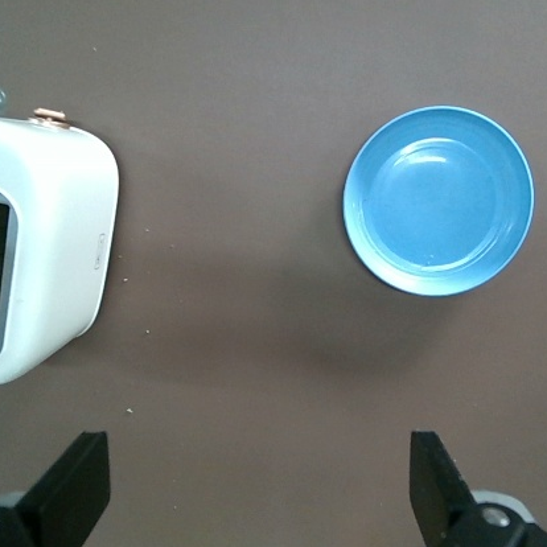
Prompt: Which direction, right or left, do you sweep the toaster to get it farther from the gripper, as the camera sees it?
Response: Left

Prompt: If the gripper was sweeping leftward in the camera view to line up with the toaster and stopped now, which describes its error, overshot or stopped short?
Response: Stopped short

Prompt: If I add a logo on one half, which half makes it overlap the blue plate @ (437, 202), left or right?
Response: Right

